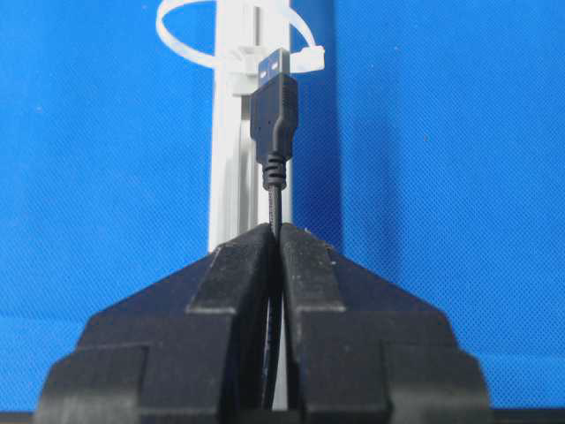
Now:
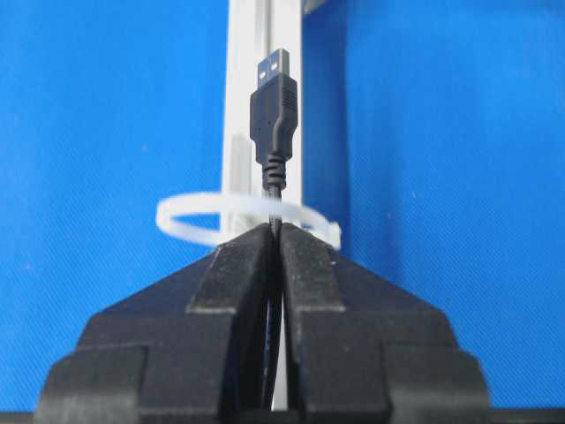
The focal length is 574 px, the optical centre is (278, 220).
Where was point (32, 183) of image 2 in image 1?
[40, 38]
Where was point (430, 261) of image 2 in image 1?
[410, 105]
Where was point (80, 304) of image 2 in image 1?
[89, 142]
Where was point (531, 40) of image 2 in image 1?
out of view
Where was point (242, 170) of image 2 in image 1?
[235, 17]
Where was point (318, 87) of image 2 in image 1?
out of view
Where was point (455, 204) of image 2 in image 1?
[434, 57]
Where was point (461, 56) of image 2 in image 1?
out of view
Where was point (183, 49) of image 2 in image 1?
out of view
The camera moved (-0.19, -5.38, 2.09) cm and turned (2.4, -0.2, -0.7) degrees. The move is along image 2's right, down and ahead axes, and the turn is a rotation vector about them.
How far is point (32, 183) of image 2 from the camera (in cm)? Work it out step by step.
In image 1: (40, 38)
Lens distortion: small
Without the rotation = (40, 38) rotated by (-2.4, 0.2, 0.7) degrees = (47, 62)
Parallax in y = 62 − 183 = -121 px
Pixels from centre = 62 − 220 = -158 px
Depth = (focal length × move down − pixels from centre × move ahead) ÷ parallax = (574 × (-5.38) − (-158) × 2.09) ÷ (-121) = (-3088.12 − (-330.22)) ÷ (-121) = -2757.9 ÷ (-121) = 22.8 cm
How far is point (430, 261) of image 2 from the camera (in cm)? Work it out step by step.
In image 1: (410, 105)
Lens distortion: small
Without the rotation = (410, 105) rotated by (-2.4, 0.2, 0.7) degrees = (412, 131)
Parallax in y = 131 − 261 = -130 px
Pixels from centre = 131 − 220 = -89 px
Depth = (focal length × move down − pixels from centre × move ahead) ÷ parallax = (574 × (-5.38) − (-89) × 2.09) ÷ (-130) = (-3088.12 − (-186.01)) ÷ (-130) = -2902.11 ÷ (-130) = 22.3 cm
